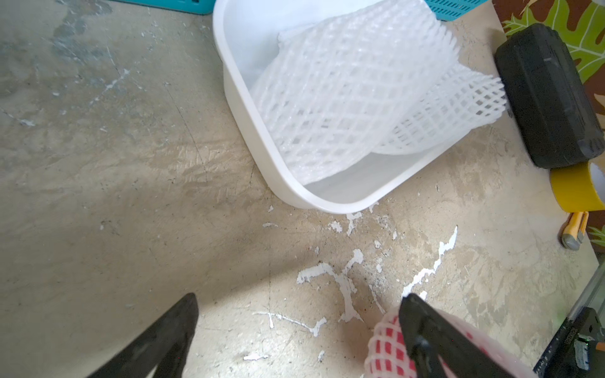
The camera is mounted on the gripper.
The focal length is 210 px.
<question>Please estimate how far the white tray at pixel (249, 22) lies ahead of the gripper tips along its pointing axis. Answer in cm. Leave out the unit.</question>
<answer>12.9</answer>
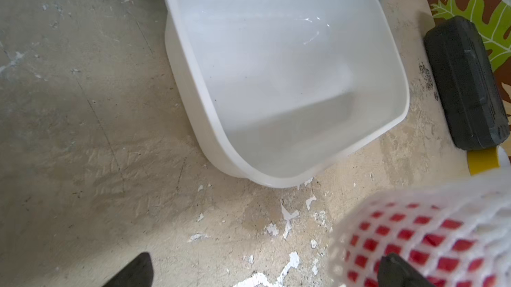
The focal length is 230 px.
<question>Please estimate how far the white tub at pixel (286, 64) lies ahead of the gripper tips along its pointing axis. Answer in cm. Leave out the unit.</question>
<answer>19.5</answer>
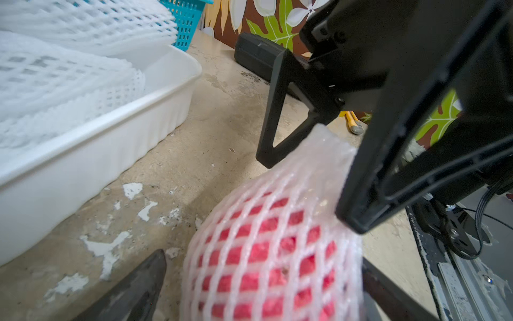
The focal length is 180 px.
<question>Please estimate how far the teal basket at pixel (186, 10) lies ahead of the gripper tips along its pointing axis. Answer in cm. Leave out the unit.</question>
<answer>35.6</answer>
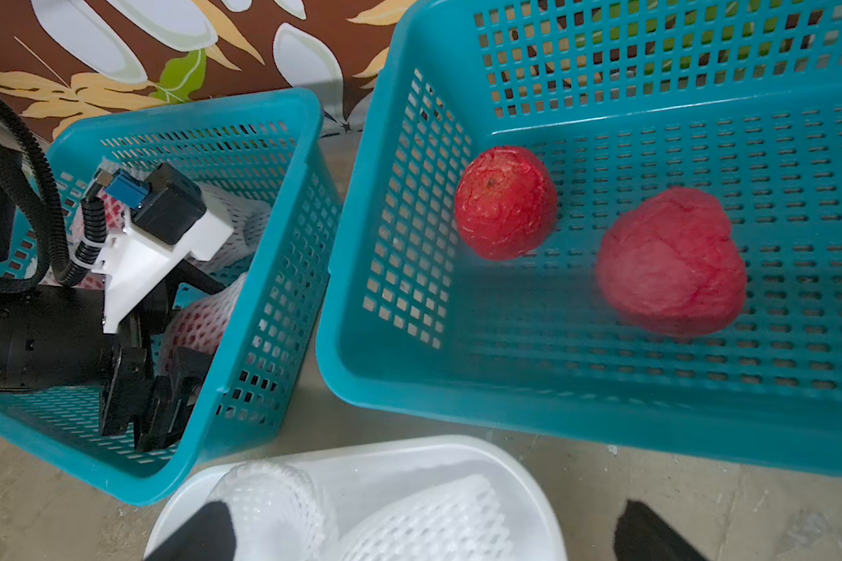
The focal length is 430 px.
<question>Please estimate how far the teal basket at pixel (785, 56) lies ahead of the gripper tips along its pointing axis. Answer in cm. Leave out the unit.</question>
<answer>23.8</answer>
